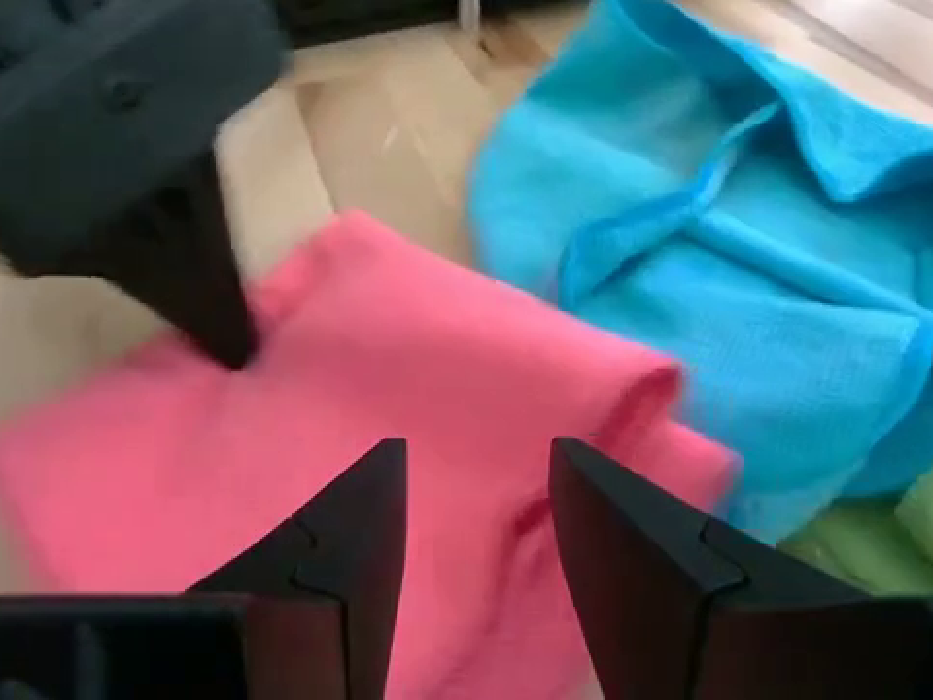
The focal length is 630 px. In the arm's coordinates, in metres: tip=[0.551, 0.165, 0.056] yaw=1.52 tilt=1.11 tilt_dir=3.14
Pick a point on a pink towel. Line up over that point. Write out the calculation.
Pink towel: at (142, 477)
Going straight down, the gripper lands at: (493, 568)
Gap right in the image ≈ -0.096 m
Gap up in the image ≈ 0.032 m
Image right, in the arm's axes = (cos(yaw), sin(yaw)) = (cos(1.52), sin(1.52)) = (0.051, 0.999)
Image up, in the arm's axes = (-sin(yaw), cos(yaw)) = (-0.999, 0.051)
Move = gap right × image right + gap up × image up = -0.096 × (0.051, 0.999) + 0.032 × (-0.999, 0.051) = (-0.037, -0.094) m
Target = tip + move = (0.551, 0.165) + (-0.037, -0.094) = (0.514, 0.071) m
Length of the move = √((-0.037)² + (-0.094)²) = 0.101 m
Already lined up (within 0.02 m)? 0.101 ≥ 0.02, so no
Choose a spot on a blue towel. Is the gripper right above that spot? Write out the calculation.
Blue towel: at (854, 358)
Going straight down, the gripper lands at: (493, 568)
Gap right in the image ≈ 0.087 m
Gap up in the image ≈ 0.037 m
Image right, in the arm's axes = (cos(yaw), sin(yaw)) = (cos(1.52), sin(1.52)) = (0.051, 0.999)
Image up, in the arm's axes = (-sin(yaw), cos(yaw)) = (-0.999, 0.051)
Move = gap right × image right + gap up × image up = 0.087 × (0.051, 0.999) + 0.037 × (-0.999, 0.051) = (-0.033, 0.089) m
Target = tip + move = (0.551, 0.165) + (-0.033, 0.089) = (0.518, 0.254) m
Length of the move = √((-0.033)² + 0.089²) = 0.095 m
Lined up (within 0.02 m)? 0.095 ≥ 0.02, so no
